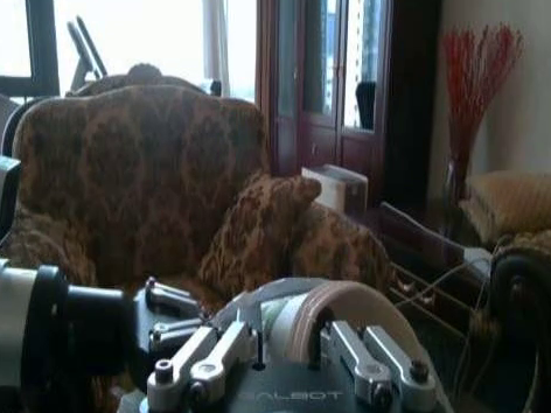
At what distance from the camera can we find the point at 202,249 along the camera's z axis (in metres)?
1.545

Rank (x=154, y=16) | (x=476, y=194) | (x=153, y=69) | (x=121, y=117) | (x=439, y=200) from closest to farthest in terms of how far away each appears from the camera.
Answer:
(x=121, y=117), (x=153, y=69), (x=476, y=194), (x=439, y=200), (x=154, y=16)

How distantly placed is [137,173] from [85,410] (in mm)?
756

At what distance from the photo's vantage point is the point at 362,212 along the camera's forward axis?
7.022 feet

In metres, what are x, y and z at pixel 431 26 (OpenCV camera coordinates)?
(0.982, -0.856, 2.420)

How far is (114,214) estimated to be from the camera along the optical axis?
1.408 meters

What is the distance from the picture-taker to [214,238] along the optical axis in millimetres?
1546

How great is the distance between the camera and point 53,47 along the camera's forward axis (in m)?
3.000

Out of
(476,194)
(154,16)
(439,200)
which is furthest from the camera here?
(154,16)

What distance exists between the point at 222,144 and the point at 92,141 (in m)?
0.511

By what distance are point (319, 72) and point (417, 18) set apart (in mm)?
837

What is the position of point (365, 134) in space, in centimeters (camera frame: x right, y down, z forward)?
(59.6, -35.9, 254.3)

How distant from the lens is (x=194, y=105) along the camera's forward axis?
1585 millimetres

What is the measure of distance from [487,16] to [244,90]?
2173mm

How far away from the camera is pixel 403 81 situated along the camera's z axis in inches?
93.92

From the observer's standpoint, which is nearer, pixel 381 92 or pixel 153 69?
pixel 153 69

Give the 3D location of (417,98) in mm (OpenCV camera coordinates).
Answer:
(905, -521, 2461)

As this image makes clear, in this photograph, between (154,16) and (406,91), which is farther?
(154,16)

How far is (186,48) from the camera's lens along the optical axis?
355.7cm

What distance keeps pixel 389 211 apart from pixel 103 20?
268.7 cm

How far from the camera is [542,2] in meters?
1.946

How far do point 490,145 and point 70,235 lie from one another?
2184 millimetres

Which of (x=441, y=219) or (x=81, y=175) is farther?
(x=441, y=219)
